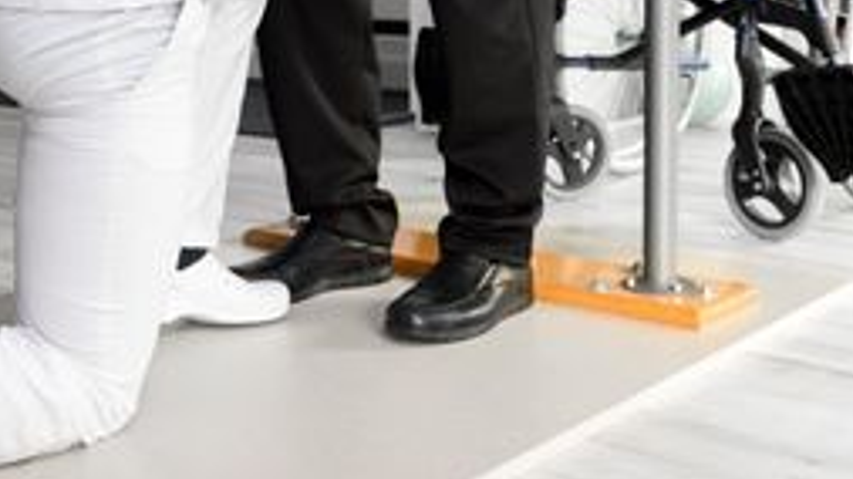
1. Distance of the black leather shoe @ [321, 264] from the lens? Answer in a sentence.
The estimated depth of the black leather shoe @ [321, 264] from the camera is 264.1 centimetres.
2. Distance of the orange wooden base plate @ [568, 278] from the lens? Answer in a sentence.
The estimated depth of the orange wooden base plate @ [568, 278] from the camera is 265.8 centimetres.
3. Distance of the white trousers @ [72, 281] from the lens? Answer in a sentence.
The estimated depth of the white trousers @ [72, 281] from the camera is 198.8 centimetres.
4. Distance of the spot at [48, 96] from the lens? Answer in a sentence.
The estimated depth of the spot at [48, 96] from the camera is 199.4 centimetres.
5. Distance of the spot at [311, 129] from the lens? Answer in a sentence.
The estimated depth of the spot at [311, 129] from the camera is 263.4 centimetres.
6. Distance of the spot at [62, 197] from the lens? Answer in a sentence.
The estimated depth of the spot at [62, 197] from the camera is 199.0 centimetres.
